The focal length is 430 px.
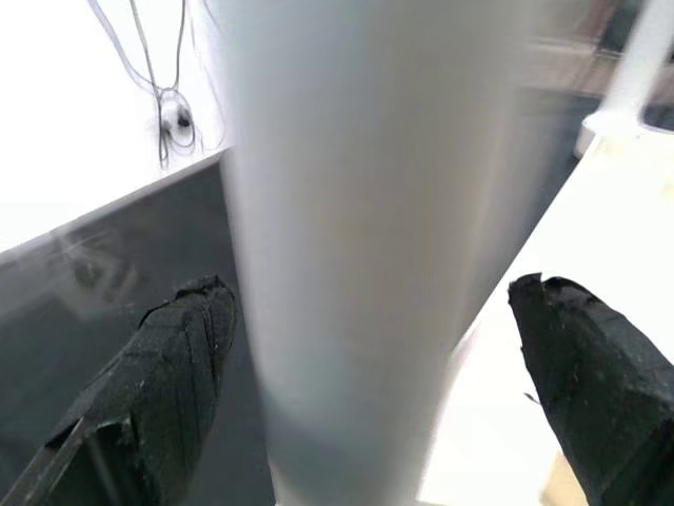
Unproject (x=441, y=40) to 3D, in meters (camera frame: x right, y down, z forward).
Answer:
(0.018, -0.036, 0.075)

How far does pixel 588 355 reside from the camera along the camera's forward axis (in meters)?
0.074

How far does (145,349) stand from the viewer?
6.8 centimetres

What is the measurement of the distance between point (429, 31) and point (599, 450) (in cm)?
7.7

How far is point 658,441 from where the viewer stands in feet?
0.204

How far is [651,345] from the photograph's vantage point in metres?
0.072

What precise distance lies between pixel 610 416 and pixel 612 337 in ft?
0.043

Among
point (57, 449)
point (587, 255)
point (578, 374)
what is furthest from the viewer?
point (587, 255)

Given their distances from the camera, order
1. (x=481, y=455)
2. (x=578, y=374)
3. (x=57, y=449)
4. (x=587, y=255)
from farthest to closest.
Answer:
(x=587, y=255) → (x=481, y=455) → (x=578, y=374) → (x=57, y=449)

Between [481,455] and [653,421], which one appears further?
[481,455]

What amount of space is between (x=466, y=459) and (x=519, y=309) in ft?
0.391

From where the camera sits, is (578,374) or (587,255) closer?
(578,374)

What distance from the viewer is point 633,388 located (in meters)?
0.064

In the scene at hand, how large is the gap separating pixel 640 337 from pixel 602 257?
27.3cm

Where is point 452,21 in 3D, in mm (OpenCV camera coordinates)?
(20, -39, 74)

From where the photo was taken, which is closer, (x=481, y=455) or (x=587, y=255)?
(x=481, y=455)

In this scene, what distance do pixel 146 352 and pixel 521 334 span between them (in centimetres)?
7.9

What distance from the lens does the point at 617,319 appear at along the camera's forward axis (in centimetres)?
7.8

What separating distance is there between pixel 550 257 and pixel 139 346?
30.3 cm

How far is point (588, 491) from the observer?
7.7cm

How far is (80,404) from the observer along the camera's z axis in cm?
6.2

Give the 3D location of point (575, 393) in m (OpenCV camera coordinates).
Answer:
(0.043, 0.027, 0.077)

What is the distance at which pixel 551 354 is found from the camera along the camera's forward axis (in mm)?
85
